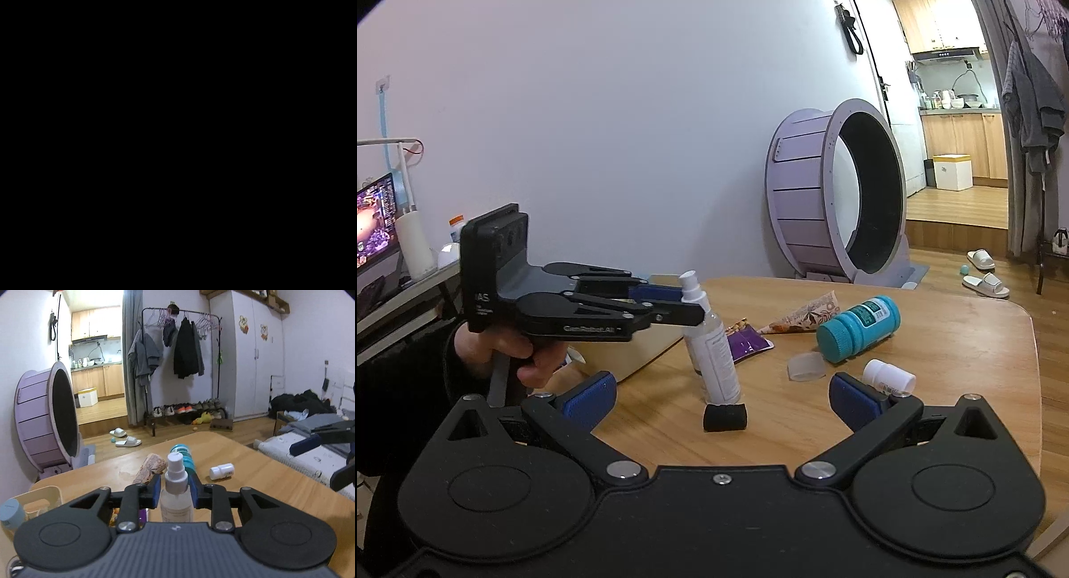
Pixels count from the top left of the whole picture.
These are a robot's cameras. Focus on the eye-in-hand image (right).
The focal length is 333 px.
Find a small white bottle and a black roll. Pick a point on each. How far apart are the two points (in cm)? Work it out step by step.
Small white bottle: pixel (889, 376), depth: about 25.4 cm
Black roll: pixel (726, 417), depth: about 28.2 cm
Offset in the image plane: about 14.6 cm
Depth offset = 28.2 - 25.4 = 2.8 cm
Total distance = sqrt(offset in the image plane^2 + depth offset^2) = sqrt(14.6^2 + 2.8^2) = 14.9 cm
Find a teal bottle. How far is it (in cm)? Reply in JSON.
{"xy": [859, 327], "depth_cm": 31.3}
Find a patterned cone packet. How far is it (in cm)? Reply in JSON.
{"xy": [802, 319], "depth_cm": 38.9}
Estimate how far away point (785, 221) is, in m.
1.22
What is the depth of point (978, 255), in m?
1.35
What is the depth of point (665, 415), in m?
0.32
